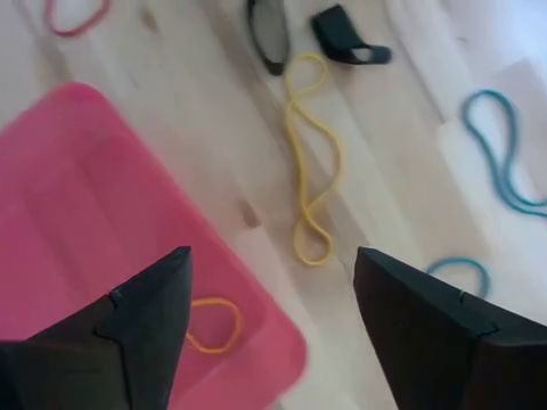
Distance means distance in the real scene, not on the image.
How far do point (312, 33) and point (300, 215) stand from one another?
4.83 inches

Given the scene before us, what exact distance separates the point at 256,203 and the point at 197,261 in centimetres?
5.5

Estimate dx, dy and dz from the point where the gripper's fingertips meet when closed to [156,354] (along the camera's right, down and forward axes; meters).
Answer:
(-0.025, 0.012, -0.038)

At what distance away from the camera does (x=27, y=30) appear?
22.9 centimetres

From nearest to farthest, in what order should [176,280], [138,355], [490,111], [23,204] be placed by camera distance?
[138,355], [176,280], [23,204], [490,111]

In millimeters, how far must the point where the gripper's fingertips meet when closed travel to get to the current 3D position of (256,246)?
140

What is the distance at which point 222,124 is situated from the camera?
245mm

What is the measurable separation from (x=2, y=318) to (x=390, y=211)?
268mm

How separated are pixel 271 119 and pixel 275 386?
0.591 feet

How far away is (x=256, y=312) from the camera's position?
9.78 inches

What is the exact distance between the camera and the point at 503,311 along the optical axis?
72mm

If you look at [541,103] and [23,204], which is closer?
[23,204]

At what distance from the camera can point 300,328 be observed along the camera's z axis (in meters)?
0.252

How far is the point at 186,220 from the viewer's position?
24.2cm

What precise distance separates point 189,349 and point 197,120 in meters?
0.152

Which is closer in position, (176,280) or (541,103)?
(176,280)

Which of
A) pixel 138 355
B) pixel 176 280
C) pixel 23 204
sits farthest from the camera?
pixel 23 204

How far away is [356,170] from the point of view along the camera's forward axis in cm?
25.6

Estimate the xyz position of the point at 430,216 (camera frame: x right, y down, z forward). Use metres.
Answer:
(0.107, 0.008, 0.262)

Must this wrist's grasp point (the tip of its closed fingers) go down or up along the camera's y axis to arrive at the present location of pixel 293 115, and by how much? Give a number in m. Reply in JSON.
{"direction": "up", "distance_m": 0.078}

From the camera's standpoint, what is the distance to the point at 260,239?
249mm

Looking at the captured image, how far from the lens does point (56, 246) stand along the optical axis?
0.761 feet

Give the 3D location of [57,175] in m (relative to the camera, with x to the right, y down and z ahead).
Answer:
(-0.141, -0.019, 0.232)

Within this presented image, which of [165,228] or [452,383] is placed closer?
[452,383]

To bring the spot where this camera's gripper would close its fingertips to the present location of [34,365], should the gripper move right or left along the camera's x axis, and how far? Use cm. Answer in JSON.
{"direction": "left", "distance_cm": 2.6}

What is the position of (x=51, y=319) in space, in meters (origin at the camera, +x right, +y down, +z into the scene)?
(-0.146, 0.075, 0.232)

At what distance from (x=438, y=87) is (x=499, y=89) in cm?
4.4
